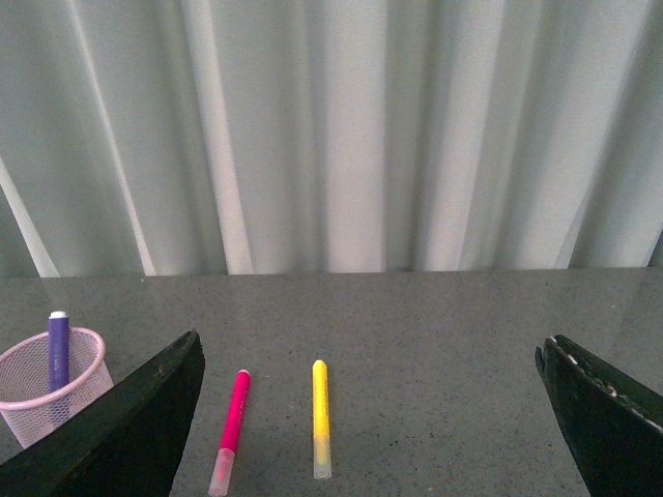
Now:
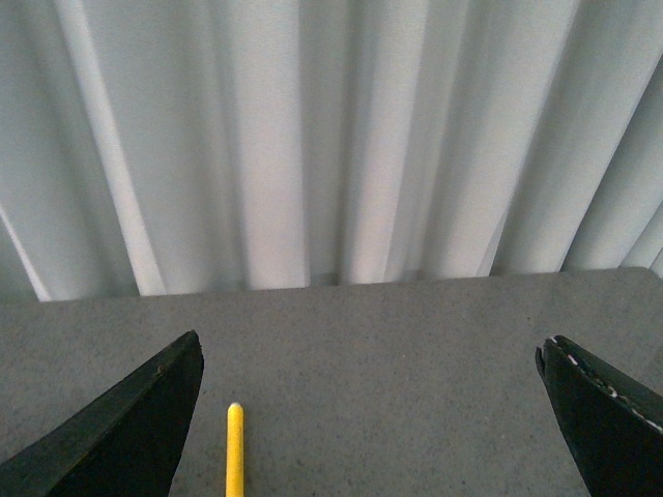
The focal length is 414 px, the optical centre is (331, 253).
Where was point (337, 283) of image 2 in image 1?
[412, 269]
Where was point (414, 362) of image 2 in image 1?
[493, 339]
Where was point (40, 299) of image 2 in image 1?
[147, 273]
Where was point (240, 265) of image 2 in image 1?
[320, 252]
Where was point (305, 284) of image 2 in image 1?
[381, 268]
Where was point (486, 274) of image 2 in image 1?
[565, 266]
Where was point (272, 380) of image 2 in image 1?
[353, 346]
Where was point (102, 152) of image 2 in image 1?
[210, 138]
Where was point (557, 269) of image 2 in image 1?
[645, 264]
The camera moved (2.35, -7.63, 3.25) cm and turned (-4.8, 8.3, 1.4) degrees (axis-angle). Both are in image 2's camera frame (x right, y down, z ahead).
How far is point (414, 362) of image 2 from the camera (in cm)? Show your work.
Same point in image 1: (493, 339)
Lens distortion: small
Corrected for the turn = (493, 339) rotated by (4.8, -8.3, -1.4) degrees = (427, 297)
Shift in y = 297 − 362 = -65 px
Pixels from centre = 297 − 253 = 44 px
Depth = (focal length × move down − pixels from centre × move ahead) / shift = (414 × (-7.63) − 44 × 3.25) / (-65) = (-3158.82 − 143) / (-65) = -3301.82 / (-65) = 50.8 cm
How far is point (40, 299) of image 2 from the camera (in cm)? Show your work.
Same point in image 1: (147, 273)
Lens distortion: small
Corrected for the turn = (147, 273) rotated by (4.8, -8.3, -1.4) degrees = (70, 244)
Shift in y = 244 − 299 = -55 px
Pixels from centre = 244 − 253 = -9 px
Depth = (focal length × move down − pixels from centre × move ahead) / shift = (414 × (-7.63) − (-9) × 3.25) / (-55) = (-3158.82 − (-29.25)) / (-55) = -3129.57 / (-55) = 56.9 cm
